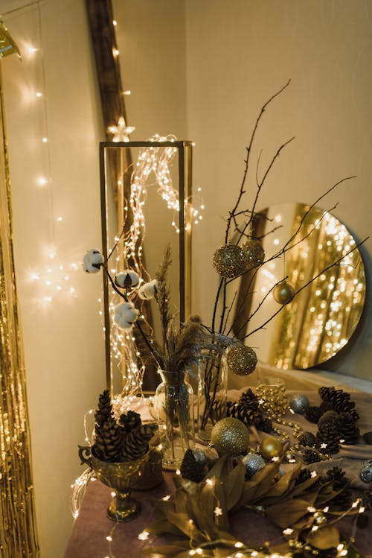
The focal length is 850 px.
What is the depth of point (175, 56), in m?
2.374
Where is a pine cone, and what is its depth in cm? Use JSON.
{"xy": [108, 440], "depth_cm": 149.7}
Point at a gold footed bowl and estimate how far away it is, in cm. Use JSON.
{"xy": [116, 482], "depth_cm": 151.7}
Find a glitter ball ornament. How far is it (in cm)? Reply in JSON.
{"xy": [230, 436], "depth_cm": 167.0}
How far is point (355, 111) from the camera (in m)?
2.006
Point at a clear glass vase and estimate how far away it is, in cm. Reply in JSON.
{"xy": [175, 416], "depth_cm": 167.1}
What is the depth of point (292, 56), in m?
2.112
